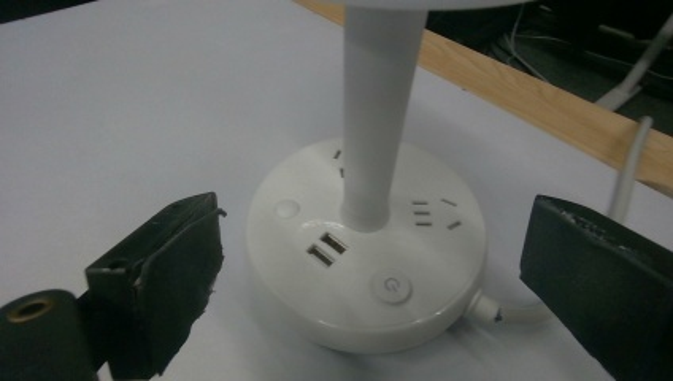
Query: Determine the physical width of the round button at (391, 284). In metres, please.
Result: approx. 0.016 m
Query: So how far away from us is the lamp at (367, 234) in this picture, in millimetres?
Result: approx. 159 mm
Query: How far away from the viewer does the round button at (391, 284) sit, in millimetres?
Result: approx. 143 mm
